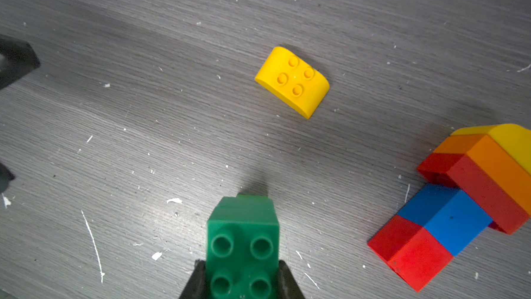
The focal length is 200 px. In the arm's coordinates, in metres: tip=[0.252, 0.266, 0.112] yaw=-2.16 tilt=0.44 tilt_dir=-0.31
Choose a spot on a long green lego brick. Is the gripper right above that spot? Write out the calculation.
Long green lego brick: at (242, 226)
Where the gripper would land: (245, 270)
Error right in the picture ≈ 0.001 m
Error up in the picture ≈ 0.024 m
Picture right, in the arm's axes = (cos(yaw), sin(yaw)) = (cos(-2.16), sin(-2.16)) = (-0.556, -0.831)
Picture up, in the arm's axes = (-sin(yaw), cos(yaw)) = (0.831, -0.556)
Move = error right * picture right + error up * picture up = 0.001 * (-0.556, -0.831) + 0.024 * (0.831, -0.556) = (0.019, -0.014) m
Goal = tip + move = (0.252, 0.266) + (0.019, -0.014) = (0.271, 0.252) m
Length of the move = sqrt(0.019^2 + (-0.014)^2) = 0.024 m
Lined up (within 0.02 m)? 0.024 >= 0.02, so no
